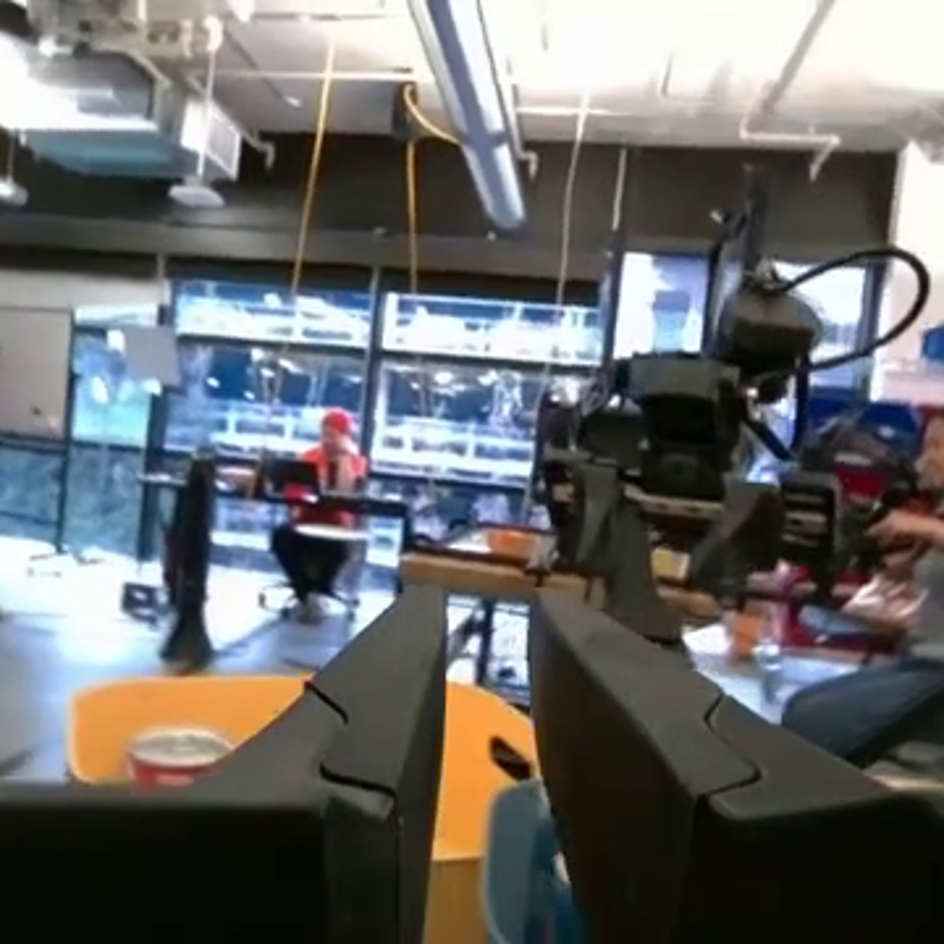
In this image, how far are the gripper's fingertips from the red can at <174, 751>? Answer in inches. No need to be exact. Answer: 14 inches
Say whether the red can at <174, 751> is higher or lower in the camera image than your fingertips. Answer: lower
